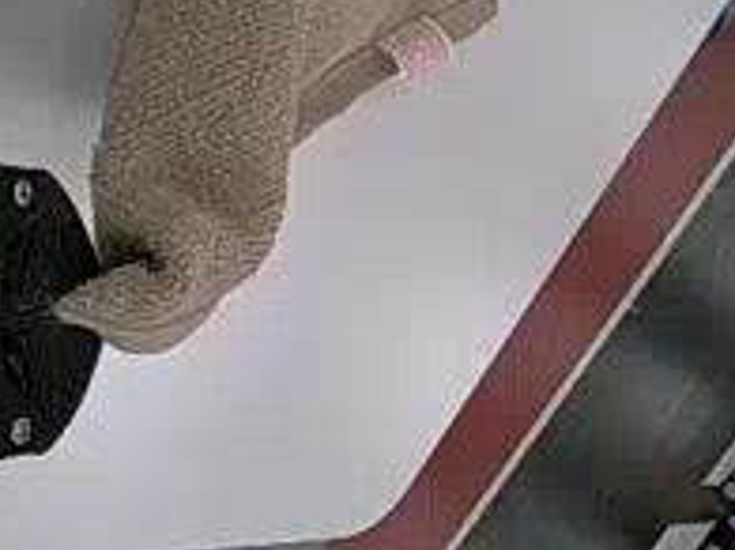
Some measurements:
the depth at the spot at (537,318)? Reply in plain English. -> Looks like 2.53 meters.
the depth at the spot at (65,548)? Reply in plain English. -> Looks like 0.36 meters.
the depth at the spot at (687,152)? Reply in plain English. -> Looks like 2.65 meters.
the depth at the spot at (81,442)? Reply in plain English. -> Looks like 0.33 meters.
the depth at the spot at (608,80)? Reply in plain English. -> Looks like 0.46 meters.
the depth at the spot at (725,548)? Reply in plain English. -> Looks like 7.63 meters.
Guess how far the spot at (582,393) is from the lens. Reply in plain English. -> Approximately 3.21 meters.
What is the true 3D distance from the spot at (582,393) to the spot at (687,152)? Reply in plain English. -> The distance is about 1.05 meters.
